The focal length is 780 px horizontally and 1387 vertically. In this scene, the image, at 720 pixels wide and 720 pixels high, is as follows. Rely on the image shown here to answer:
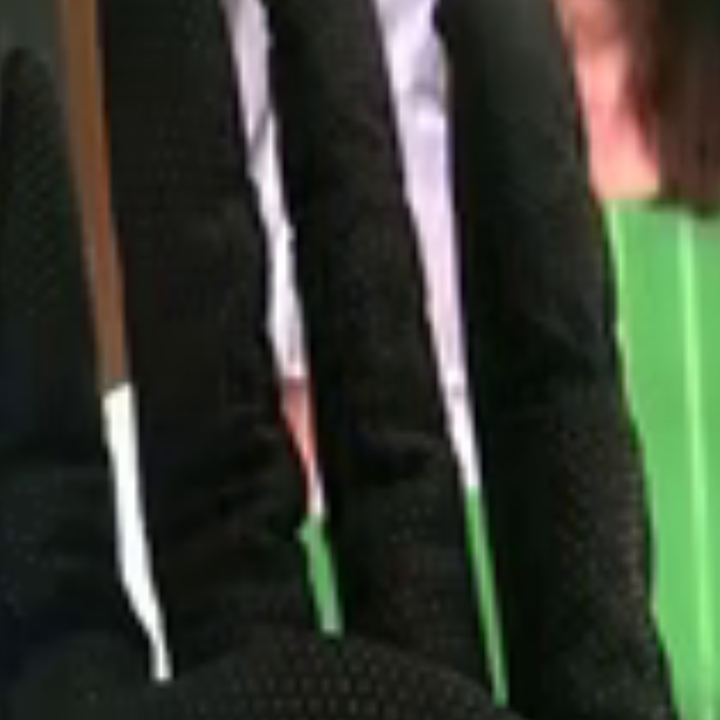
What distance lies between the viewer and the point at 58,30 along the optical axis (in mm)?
335

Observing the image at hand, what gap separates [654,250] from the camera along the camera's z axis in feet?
4.13

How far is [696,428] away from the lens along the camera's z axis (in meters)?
1.27

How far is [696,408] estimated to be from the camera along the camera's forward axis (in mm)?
1266

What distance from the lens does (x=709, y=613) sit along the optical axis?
50.81 inches

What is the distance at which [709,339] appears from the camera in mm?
1254
